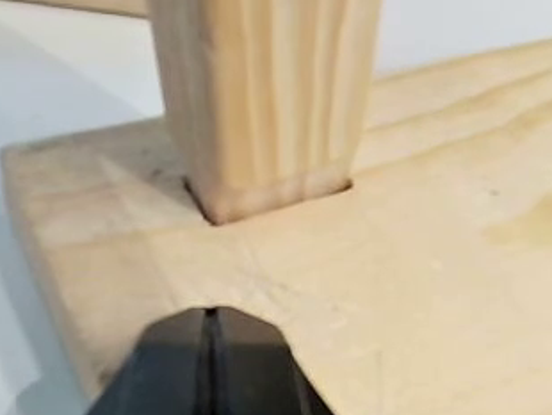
(1) What's the depth to the spot at pixel (344, 173)?
Solution: 12.5 cm
(2) Depth reading at the spot at pixel (451, 357)?
Solution: 10.7 cm
(3) please estimate depth for the spot at pixel (385, 227)
Solution: 12.4 cm
(4) The spot at pixel (264, 278) is how far from the camera?
Solution: 10.8 cm
(5) how far is it the spot at pixel (235, 132) to the spot at pixel (385, 227)
Solution: 4.2 cm
(6) Report the depth value at the spot at pixel (401, 260).
Solution: 11.9 cm
(7) distance camera the spot at pixel (235, 132)
Solution: 10.3 cm
